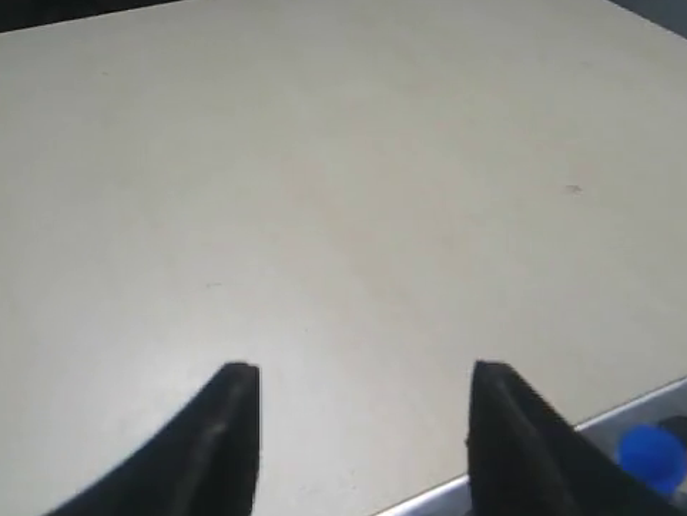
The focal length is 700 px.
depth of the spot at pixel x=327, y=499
10.2 in

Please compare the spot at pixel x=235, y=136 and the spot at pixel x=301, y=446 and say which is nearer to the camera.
The spot at pixel x=301, y=446

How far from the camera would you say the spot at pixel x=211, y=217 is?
15.5 in

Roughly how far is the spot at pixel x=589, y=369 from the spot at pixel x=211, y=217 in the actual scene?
8.4 in

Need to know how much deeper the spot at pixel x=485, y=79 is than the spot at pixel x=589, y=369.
8.2 in

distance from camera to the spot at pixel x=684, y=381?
7.1 in

